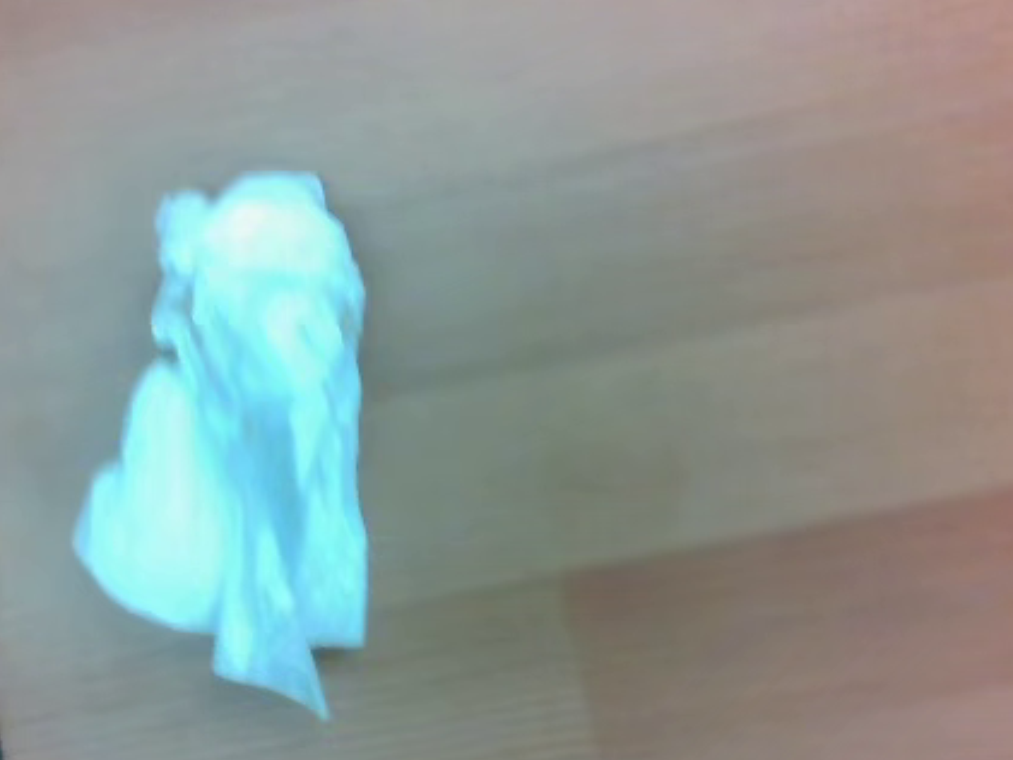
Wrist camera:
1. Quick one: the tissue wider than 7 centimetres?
No.
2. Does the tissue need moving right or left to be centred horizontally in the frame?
Right.
